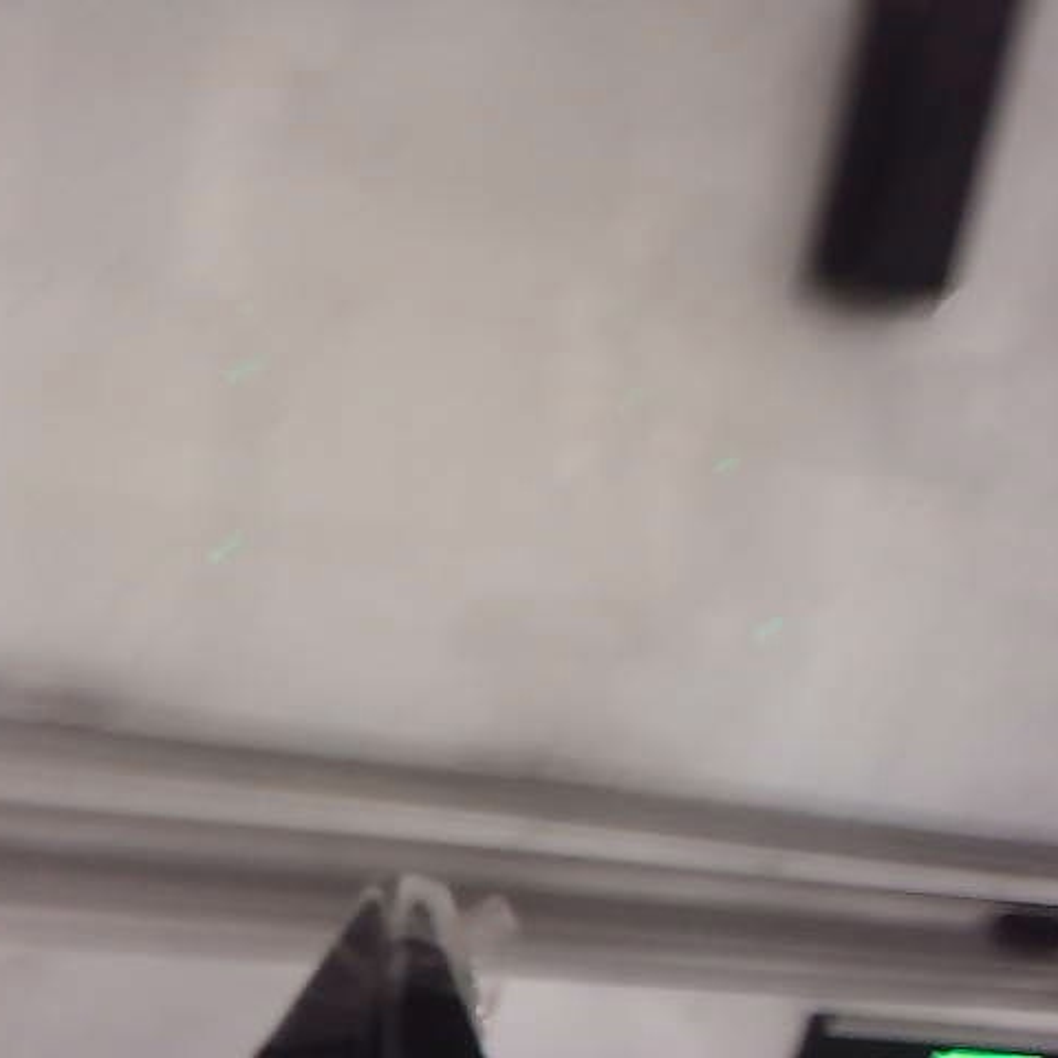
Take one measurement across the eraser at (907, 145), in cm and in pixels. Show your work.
Real size ≈ 5.7 cm
Endpoints: (839, 129), (980, 164)
Apparent size = sqrt((980 - 839)^2 + (164 - 129)^2) = 145 px
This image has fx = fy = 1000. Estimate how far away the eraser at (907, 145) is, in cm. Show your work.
Depth = focal length * real size / apparent size = 1000 * 5.7 / 145 = 39.3 cm
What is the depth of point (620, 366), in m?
0.39
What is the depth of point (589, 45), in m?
0.34
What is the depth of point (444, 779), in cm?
44.5
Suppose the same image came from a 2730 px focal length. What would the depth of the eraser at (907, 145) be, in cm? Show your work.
Depth = focal length * real size / apparent size = 2730 * 5.7 / 145 = 107.3 cm
